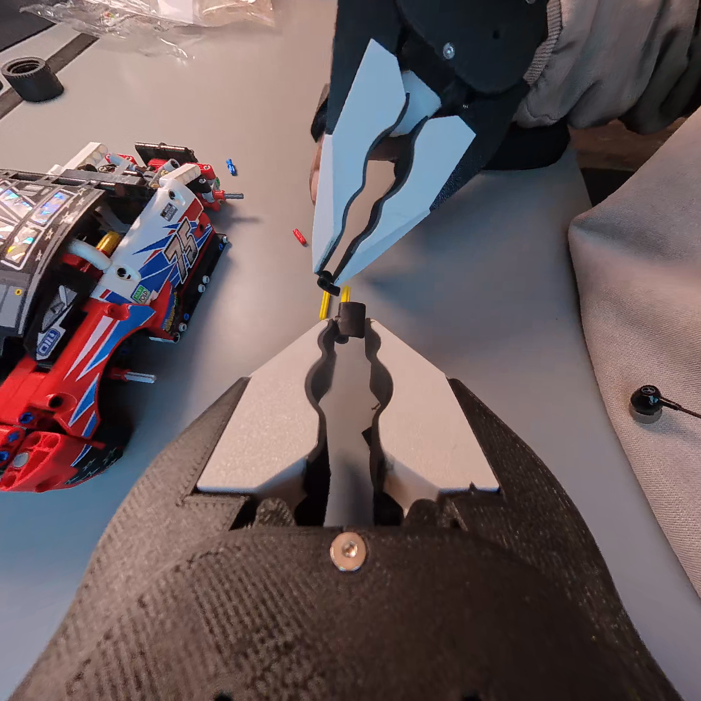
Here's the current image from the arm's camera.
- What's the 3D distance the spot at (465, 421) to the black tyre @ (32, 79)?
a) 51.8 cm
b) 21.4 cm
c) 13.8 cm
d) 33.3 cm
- a
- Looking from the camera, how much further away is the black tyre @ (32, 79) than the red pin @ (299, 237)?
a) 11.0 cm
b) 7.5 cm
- b
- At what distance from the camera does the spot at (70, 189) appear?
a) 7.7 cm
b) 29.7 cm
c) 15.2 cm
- c
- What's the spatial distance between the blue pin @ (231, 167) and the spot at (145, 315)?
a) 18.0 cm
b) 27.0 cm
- a
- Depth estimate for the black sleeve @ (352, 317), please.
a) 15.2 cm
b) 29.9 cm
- a
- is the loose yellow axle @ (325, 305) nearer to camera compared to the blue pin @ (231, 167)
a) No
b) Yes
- b
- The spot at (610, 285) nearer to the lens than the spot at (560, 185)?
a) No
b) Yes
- b
